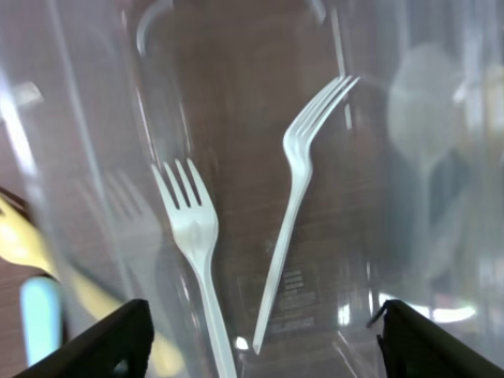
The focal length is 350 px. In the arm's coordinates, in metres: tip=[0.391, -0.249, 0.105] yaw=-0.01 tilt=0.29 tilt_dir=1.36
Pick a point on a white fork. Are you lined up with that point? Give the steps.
White fork: pixel (304, 129)
Where the gripper would land: (257, 218)
Offset right in the image ≈ 0.026 m
Offset up in the image ≈ 0.052 m
Image right, in the arm's axes = (cos(yaw), sin(yaw)) = (cos(-0.01), sin(-0.01)) = (1.000, -0.010)
Image up, in the arm's axes = (-sin(yaw), cos(yaw)) = (0.010, 1.000)
Move = offset right × image right + offset up × image up = 0.026 × (1.000, -0.010) + 0.052 × (0.010, 1.000) = (0.027, 0.052) m
Goal = tip + move = (0.391, -0.249) + (0.027, 0.052) = (0.418, -0.197) m
Length of the move = √(0.027² + 0.052²) = 0.059 m
Lined up (within 0.02 m)? 0.059 ≥ 0.02, so no
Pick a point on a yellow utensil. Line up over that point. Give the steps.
Yellow utensil: pixel (13, 237)
Where the gripper would land: (257, 218)
Offset right in the image ≈ -0.139 m
Offset up in the image ≈ -0.010 m
Image right, in the arm's axes = (cos(yaw), sin(yaw)) = (cos(-0.01), sin(-0.01)) = (1.000, -0.010)
Image up, in the arm's axes = (-sin(yaw), cos(yaw)) = (0.010, 1.000)
Move = offset right × image right + offset up × image up = -0.139 × (1.000, -0.010) + (-0.010) × (0.010, 1.000) = (-0.139, -0.009) m
Goal = tip + move = (0.391, -0.249) + (-0.139, -0.009) = (0.252, -0.258) m
Length of the move = √((-0.139)² + (-0.009)²) = 0.139 m
Already lined up (within 0.02 m)? 0.139 ≥ 0.02, so no
